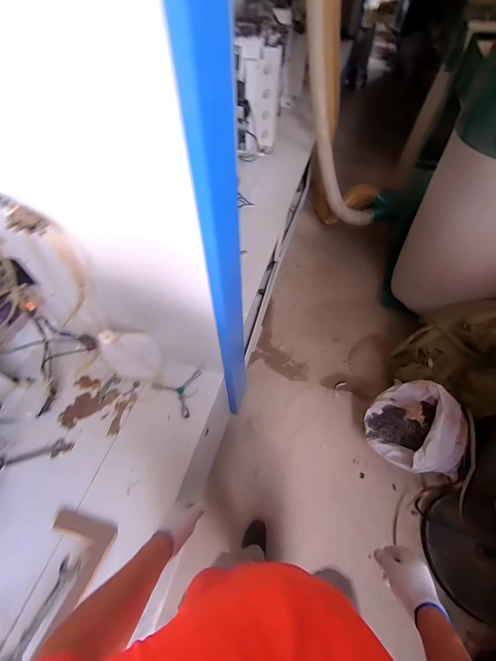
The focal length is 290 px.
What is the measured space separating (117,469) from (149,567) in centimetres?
46.0

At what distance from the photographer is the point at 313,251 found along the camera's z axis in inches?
94.31

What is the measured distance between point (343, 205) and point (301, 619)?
7.767 ft

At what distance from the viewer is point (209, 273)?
0.656 metres

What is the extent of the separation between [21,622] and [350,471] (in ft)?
4.255

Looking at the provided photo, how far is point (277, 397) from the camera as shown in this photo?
1614 mm

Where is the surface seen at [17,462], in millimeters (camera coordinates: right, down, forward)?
(-733, 420, 929)

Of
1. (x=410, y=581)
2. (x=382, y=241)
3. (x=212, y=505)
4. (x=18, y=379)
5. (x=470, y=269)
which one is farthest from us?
(x=382, y=241)

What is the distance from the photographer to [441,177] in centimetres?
147.0

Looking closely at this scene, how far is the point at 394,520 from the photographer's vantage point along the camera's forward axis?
4.408ft

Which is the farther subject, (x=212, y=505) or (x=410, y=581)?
(x=212, y=505)

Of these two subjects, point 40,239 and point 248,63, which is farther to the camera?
point 248,63

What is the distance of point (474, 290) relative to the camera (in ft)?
5.335

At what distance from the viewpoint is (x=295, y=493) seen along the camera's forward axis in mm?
1407

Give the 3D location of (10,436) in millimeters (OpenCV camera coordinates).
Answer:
(-783, 350, 963)

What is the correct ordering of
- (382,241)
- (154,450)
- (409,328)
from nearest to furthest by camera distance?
(154,450) < (409,328) < (382,241)

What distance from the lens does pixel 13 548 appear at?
0.798 m

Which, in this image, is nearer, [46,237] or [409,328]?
[46,237]

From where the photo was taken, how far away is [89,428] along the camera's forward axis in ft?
3.205

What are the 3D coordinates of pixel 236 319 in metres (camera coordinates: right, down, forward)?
(-0.038, -0.038, 0.974)

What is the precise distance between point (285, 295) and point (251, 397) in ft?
2.910

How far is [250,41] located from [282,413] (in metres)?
2.017

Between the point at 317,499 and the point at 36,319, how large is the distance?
1401 millimetres
